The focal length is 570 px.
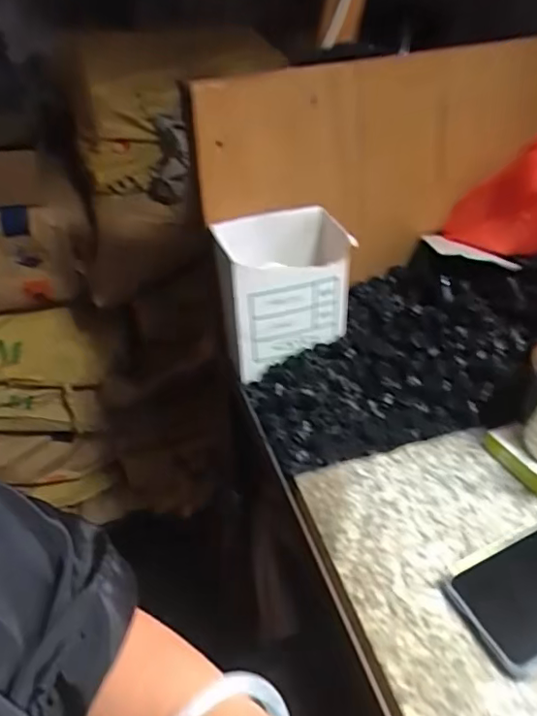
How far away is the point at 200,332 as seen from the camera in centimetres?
117.4

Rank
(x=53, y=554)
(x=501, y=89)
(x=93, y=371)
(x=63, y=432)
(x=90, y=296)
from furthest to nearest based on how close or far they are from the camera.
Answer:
(x=63, y=432) > (x=93, y=371) > (x=90, y=296) > (x=501, y=89) > (x=53, y=554)

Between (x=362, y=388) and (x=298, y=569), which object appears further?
(x=298, y=569)

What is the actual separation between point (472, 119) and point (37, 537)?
55.2 cm

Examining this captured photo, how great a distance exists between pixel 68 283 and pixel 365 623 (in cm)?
79.8

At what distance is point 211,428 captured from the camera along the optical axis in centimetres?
114.8

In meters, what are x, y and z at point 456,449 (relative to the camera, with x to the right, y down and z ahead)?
(0.163, 0.080, 0.493)

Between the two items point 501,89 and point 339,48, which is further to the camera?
point 501,89

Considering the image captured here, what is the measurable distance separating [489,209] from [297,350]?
24.1 centimetres

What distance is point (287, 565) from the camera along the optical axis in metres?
0.866

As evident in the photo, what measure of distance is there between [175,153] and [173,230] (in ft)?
0.487

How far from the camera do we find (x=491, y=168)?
0.669m

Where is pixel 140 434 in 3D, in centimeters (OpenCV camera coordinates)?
(-27.0, 16.0, 119.1)

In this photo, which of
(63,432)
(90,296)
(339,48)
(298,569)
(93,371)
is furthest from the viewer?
(63,432)

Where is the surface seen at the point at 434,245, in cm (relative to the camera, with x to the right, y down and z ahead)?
(18.7, -12.6, 63.8)

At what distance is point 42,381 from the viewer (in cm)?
108.5

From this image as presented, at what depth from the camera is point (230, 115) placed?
463 mm

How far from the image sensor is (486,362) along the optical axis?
0.536 metres

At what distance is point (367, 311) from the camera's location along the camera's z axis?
2.027 ft

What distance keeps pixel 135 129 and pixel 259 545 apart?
2.328 ft

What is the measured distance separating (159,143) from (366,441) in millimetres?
662

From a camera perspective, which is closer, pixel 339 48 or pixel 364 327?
pixel 339 48

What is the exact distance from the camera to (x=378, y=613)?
37.2cm
